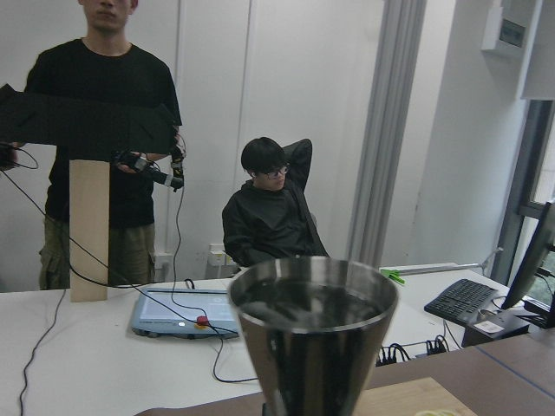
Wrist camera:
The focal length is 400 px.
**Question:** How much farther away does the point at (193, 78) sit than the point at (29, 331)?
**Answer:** Approximately 124.7 cm

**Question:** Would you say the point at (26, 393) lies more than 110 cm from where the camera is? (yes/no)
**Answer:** No

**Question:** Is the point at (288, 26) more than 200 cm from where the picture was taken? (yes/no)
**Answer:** Yes

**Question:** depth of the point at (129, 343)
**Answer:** Approximately 106.9 cm

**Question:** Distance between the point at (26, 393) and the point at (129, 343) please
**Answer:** Approximately 27.4 cm

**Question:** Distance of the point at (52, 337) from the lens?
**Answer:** Approximately 105.9 cm

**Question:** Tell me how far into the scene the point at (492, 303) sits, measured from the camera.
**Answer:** Approximately 150.9 cm

